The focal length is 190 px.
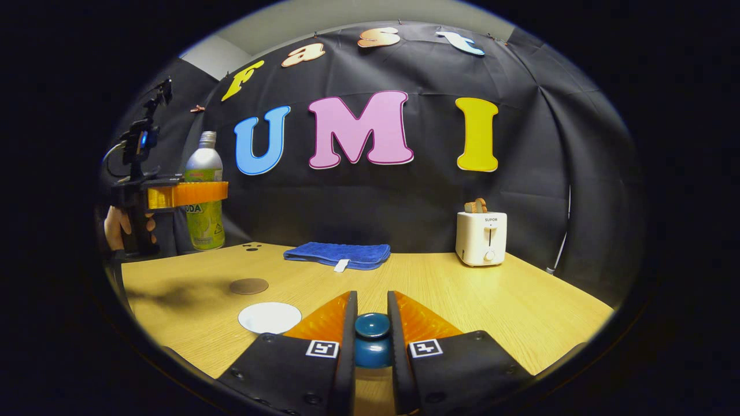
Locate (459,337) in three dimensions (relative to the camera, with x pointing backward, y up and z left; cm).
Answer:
(-6.1, -6.7, -4.2)

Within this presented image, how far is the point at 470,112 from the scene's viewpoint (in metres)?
0.50

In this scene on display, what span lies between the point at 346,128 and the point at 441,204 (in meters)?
0.46

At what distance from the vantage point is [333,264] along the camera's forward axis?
559mm

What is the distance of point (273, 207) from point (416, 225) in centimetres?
60.8

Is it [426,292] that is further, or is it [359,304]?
[426,292]

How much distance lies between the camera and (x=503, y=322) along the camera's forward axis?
7.40 inches

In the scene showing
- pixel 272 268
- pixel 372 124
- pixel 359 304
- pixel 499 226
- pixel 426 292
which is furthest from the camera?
pixel 372 124

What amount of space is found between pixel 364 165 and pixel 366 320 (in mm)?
599

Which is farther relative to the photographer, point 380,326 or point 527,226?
point 527,226

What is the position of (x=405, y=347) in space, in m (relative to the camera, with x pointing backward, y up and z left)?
(-0.065, -0.073, -0.017)

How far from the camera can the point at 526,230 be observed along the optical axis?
536 millimetres

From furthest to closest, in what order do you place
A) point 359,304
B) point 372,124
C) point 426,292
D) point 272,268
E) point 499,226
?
point 372,124
point 272,268
point 499,226
point 426,292
point 359,304

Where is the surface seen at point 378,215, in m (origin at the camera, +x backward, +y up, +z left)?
(-0.680, -0.013, -0.030)

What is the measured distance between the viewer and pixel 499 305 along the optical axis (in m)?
0.24

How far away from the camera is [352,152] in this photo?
2.048 ft

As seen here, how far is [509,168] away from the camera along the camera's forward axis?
532 millimetres

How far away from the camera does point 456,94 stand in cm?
49.4

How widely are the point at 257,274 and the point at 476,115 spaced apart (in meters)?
0.92

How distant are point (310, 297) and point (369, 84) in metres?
0.79

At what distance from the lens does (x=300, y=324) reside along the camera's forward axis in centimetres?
8.4

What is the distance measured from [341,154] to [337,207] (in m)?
0.22

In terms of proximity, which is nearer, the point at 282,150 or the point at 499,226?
the point at 499,226
